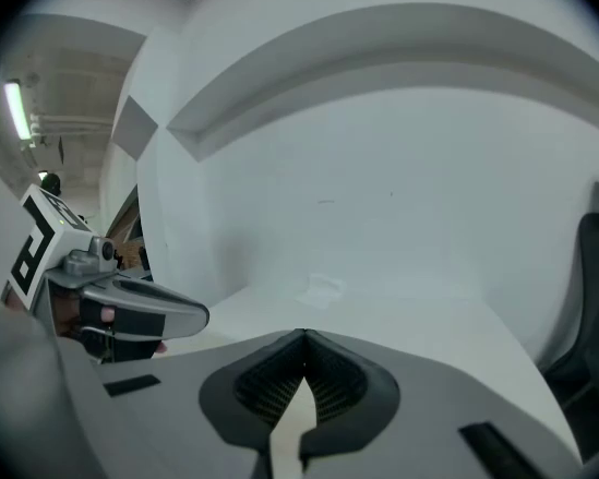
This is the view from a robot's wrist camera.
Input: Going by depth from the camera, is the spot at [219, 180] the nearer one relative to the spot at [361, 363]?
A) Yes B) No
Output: B
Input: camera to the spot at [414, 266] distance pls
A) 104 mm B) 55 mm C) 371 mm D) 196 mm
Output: C
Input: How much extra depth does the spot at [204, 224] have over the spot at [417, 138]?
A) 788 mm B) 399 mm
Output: B
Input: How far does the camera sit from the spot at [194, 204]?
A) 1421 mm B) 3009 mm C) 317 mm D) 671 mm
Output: D
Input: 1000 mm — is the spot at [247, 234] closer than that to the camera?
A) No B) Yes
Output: B
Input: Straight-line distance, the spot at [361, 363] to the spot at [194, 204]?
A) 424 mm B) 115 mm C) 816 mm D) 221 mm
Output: C
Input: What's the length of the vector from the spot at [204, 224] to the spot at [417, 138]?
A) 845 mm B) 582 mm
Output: A
